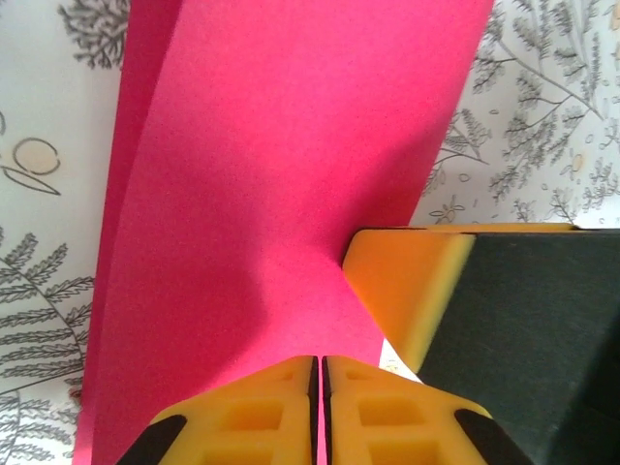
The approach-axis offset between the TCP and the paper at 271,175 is 25 mm.
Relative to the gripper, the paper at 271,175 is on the left.
